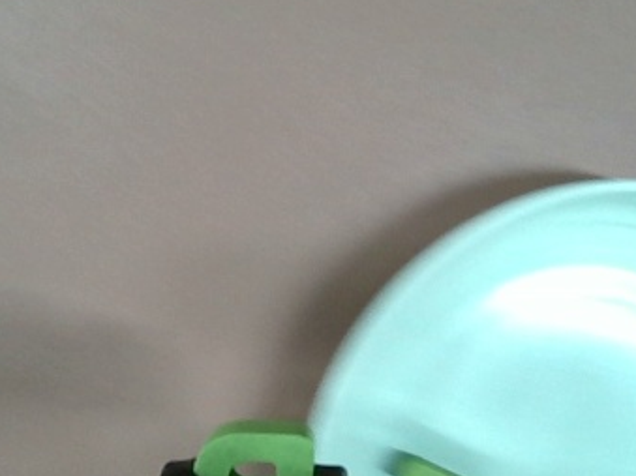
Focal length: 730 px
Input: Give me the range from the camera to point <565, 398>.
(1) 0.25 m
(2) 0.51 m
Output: 1
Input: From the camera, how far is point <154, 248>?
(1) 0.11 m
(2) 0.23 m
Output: 2
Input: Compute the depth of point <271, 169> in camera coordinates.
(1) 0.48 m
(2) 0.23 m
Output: 2
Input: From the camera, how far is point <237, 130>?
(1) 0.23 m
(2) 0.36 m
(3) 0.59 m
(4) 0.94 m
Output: 1
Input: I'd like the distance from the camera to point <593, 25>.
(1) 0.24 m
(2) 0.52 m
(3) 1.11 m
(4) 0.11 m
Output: 1
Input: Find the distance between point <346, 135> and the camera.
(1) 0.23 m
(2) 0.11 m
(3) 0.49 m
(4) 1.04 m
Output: 1
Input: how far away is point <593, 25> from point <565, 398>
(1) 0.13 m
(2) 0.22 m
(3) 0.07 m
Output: 1
